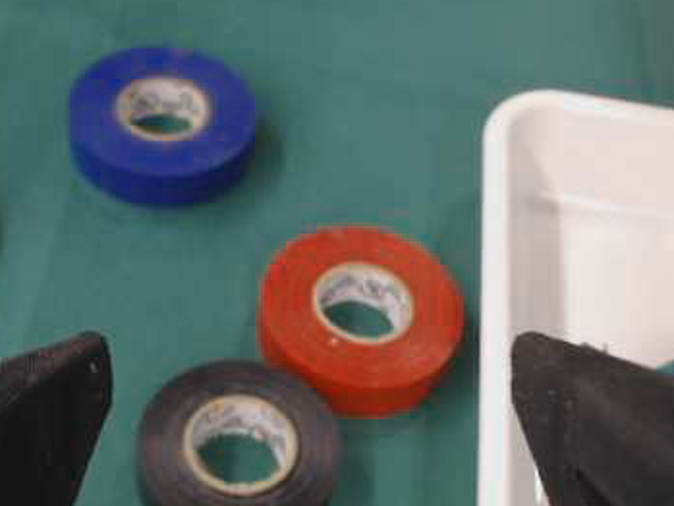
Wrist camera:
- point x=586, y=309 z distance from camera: 47.1 centimetres.
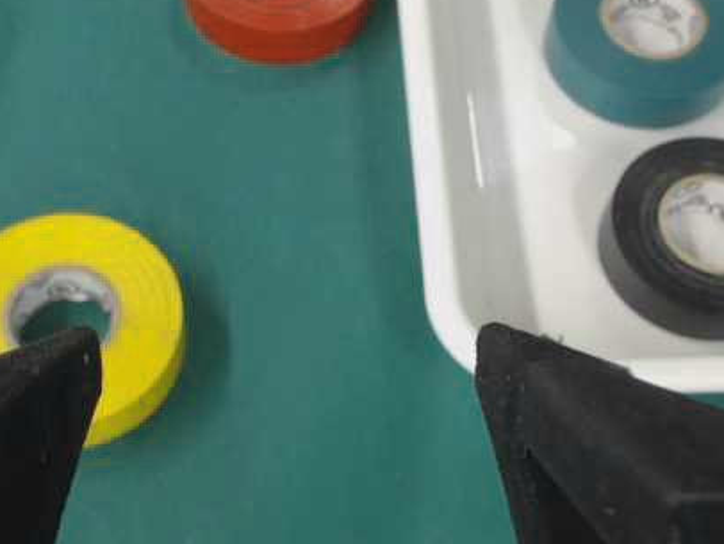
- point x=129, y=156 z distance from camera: 39.4 centimetres.
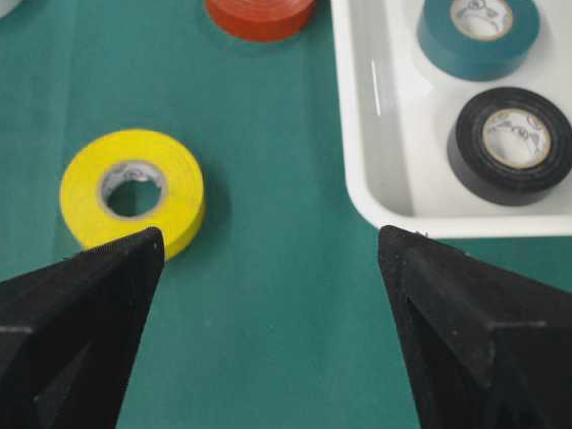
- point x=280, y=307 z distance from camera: 33.4 centimetres.
